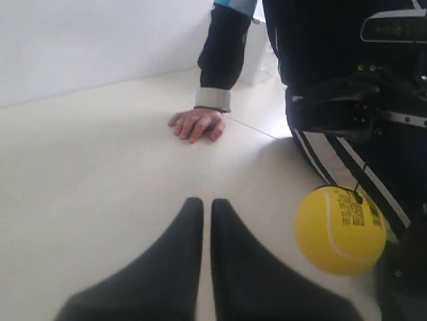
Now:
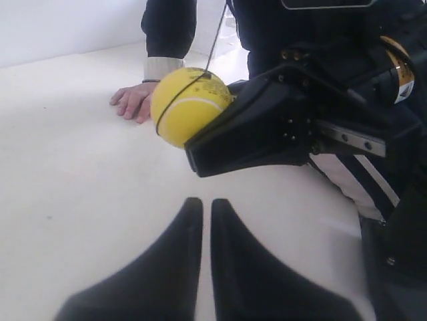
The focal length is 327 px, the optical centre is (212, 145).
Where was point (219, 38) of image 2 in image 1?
[259, 69]
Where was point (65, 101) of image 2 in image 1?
[133, 121]
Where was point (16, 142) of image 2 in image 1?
[101, 153]
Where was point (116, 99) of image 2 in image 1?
[173, 121]
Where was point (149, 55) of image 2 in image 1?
[201, 86]
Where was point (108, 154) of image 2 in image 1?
[169, 167]
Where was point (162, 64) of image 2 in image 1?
[212, 94]
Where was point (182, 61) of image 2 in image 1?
[229, 92]
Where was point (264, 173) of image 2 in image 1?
[295, 194]
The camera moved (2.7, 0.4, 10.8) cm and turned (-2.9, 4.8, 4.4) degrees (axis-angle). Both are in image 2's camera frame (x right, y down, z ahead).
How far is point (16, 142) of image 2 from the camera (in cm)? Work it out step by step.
Match in image 1: (101, 153)
Lens distortion: small
Corrected for the turn = (101, 153) rotated by (2.9, -4.8, -4.4) degrees = (70, 146)
Shift in x = 70 − 16 = 54 px
Pixels from centre = 70 − 212 = -142 px
Depth = (focal length × move right − pixels from centre × move ahead) ÷ shift = (327 × 2.7 − (-142) × 10.8) ÷ 54 = (882.9 − (-1533.6)) ÷ 54 = 2416.5 ÷ 54 = 44.8 cm
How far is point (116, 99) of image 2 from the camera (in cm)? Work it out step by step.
Match in image 1: (173, 121)
Lens distortion: small
Corrected for the turn = (173, 121) rotated by (2.9, -4.8, -4.4) degrees = (142, 108)
Shift in x = 142 − 116 = 26 px
Pixels from centre = 142 − 212 = -70 px
Depth = (focal length × move right − pixels from centre × move ahead) ÷ shift = (327 × 2.7 − (-70) × 10.8) ÷ 26 = (882.9 − (-756)) ÷ 26 = 1638.9 ÷ 26 = 63.0 cm
